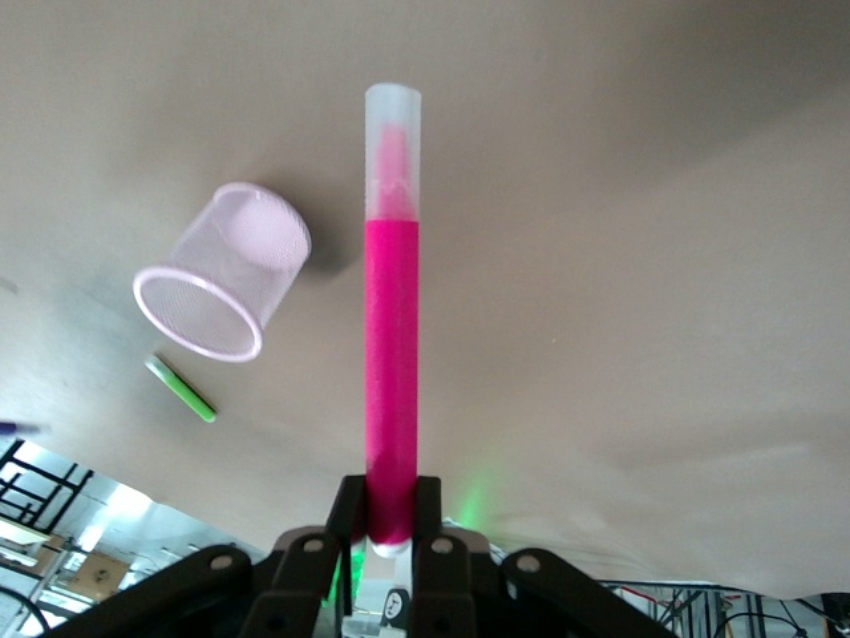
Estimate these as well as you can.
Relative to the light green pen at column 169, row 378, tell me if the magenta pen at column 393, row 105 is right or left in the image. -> Right.
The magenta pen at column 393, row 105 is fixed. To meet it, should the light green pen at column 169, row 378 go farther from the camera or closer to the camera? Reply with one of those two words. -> Closer.
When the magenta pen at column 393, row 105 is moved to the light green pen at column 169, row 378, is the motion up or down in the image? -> Down.
